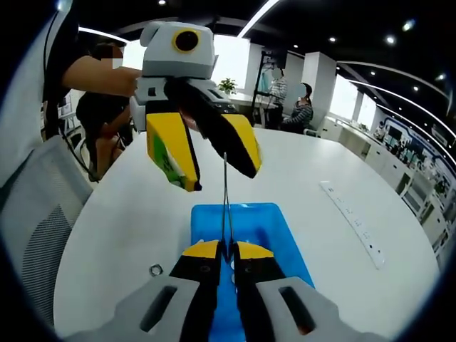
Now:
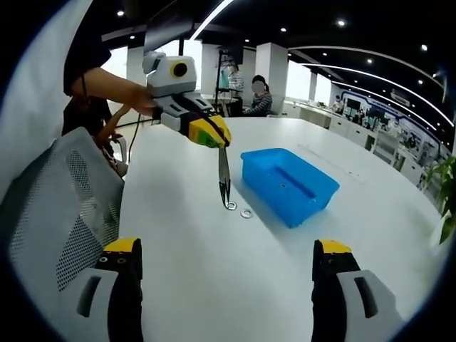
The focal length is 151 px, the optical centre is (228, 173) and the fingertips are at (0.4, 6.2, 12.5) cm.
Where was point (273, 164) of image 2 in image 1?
[255, 226]
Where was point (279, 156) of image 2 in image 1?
[268, 215]
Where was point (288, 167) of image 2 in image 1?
[274, 236]
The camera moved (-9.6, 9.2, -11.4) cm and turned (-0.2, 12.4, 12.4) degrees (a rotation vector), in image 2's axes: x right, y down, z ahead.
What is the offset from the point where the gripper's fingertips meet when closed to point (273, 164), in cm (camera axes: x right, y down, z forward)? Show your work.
In image 1: (255, 226)
Lens distortion: small
Corrected for the turn = (255, 226) rotated by (0.2, -12.4, -12.4) degrees = (233, 221)
Disparity in y = 221 - 164 = 57 px
Pixels from centre = 221 - 173 = 48 px
Depth = (focal length · move down - pixels from centre · move ahead) / disparity = (151 · 9.2 - 48 · (-11.4)) / 57 = (1389.2 - (-547.2)) / 57 = 1936.4 / 57 = 34.0 cm
Right of the camera ≈ 10.3 cm
Down from the camera ≈ -2.1 cm
From the fingertips = (right, down, depth) - fingertips = (10.3, -2.1, 34.0) - (0.4, 6.2, 12.5) = (9.9, -8.3, 21.5) cm
Between the fingers? no
